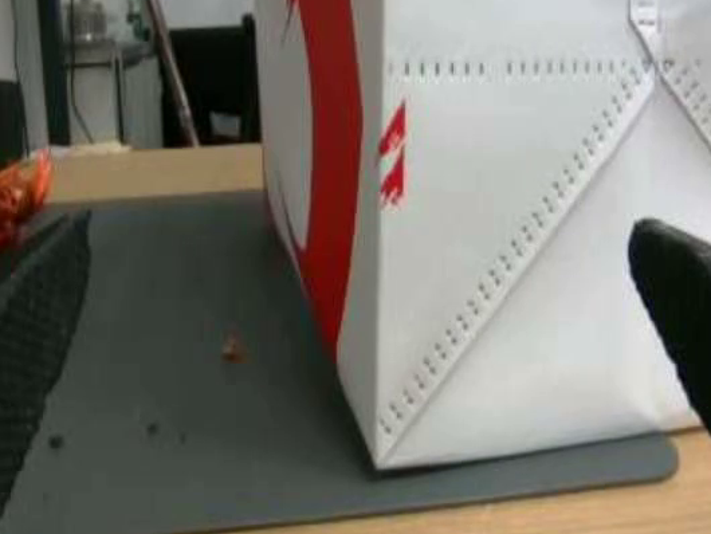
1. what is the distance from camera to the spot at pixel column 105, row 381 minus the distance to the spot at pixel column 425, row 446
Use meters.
0.056
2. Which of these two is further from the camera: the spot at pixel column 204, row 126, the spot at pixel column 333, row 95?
spot at pixel column 204, row 126
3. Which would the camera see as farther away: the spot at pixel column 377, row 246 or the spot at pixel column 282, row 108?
spot at pixel column 282, row 108
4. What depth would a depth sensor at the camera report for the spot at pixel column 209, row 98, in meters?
2.711
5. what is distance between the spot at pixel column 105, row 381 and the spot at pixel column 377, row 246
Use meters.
0.139
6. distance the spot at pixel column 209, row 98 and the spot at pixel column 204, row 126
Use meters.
0.096
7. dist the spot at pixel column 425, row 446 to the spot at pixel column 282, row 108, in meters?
0.136
